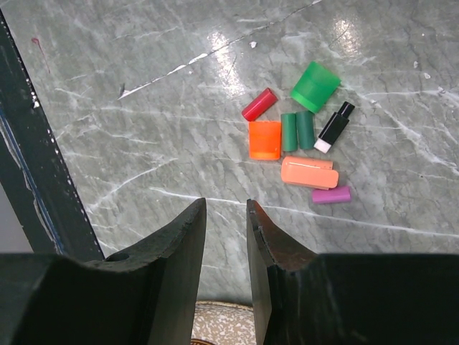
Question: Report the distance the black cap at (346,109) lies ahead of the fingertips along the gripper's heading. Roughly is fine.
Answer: about 3 in

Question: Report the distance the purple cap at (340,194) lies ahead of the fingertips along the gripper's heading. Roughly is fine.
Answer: about 2 in

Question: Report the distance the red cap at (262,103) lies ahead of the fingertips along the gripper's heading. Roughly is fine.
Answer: about 4 in

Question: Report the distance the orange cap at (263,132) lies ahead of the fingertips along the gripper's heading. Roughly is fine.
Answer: about 4 in

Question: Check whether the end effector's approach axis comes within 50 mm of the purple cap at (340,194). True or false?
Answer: false

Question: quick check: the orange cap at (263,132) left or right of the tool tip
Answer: right

